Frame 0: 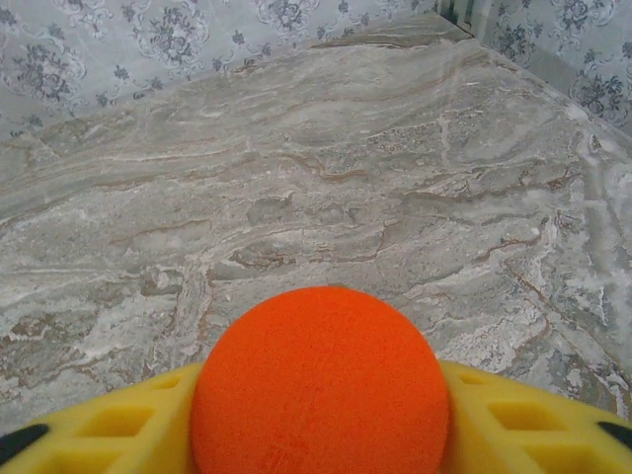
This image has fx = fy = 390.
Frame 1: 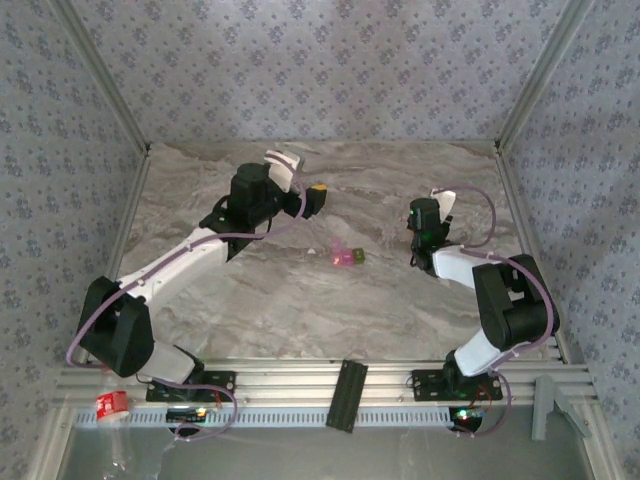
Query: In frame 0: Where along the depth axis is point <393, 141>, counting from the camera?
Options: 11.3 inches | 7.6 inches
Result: 11.3 inches
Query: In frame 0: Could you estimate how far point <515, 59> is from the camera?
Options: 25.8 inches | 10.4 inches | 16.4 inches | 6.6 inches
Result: 16.4 inches
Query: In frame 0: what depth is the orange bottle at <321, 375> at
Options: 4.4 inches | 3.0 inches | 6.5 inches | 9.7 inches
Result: 3.0 inches
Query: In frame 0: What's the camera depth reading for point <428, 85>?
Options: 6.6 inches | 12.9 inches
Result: 12.9 inches
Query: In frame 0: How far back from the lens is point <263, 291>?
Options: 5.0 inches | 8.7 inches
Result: 8.7 inches
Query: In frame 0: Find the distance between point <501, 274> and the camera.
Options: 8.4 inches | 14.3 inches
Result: 8.4 inches
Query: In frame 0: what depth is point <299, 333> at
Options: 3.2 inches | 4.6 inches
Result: 3.2 inches
